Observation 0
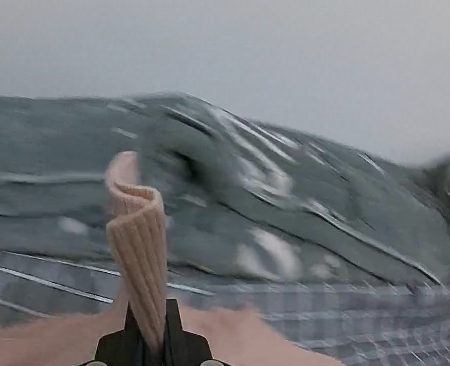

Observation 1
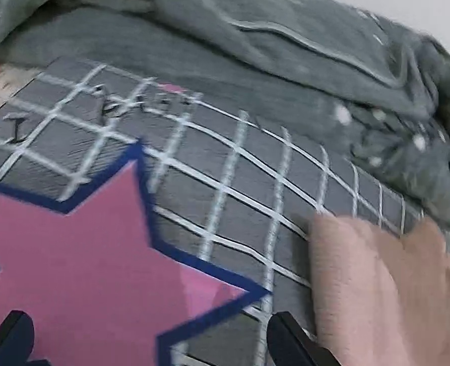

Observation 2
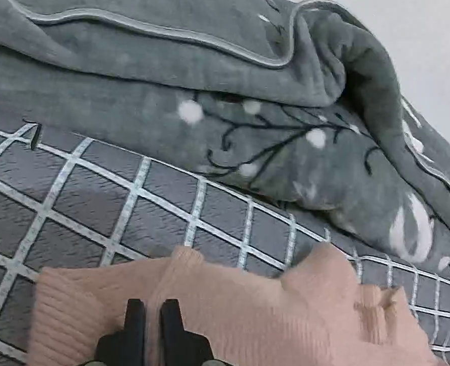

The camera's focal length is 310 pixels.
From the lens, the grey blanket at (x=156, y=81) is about 228 mm away.
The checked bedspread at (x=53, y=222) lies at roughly 142 mm from the camera.
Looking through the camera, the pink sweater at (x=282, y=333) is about 154 mm away.
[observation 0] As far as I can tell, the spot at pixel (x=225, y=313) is 352 mm from the camera.
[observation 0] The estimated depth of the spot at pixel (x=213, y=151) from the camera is 404 mm.
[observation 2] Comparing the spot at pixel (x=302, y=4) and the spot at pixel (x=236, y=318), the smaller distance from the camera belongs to the spot at pixel (x=236, y=318).
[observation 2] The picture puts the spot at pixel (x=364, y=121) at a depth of 305 mm.
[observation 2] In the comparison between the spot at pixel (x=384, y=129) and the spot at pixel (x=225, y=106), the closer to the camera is the spot at pixel (x=225, y=106).
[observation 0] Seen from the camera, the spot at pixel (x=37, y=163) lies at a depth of 359 mm.
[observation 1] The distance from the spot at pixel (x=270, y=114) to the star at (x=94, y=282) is 231 mm.
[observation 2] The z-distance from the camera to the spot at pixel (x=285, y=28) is 269 mm.
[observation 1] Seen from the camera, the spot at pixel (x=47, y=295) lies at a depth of 113 mm.
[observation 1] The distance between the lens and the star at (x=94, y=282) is 128 mm.
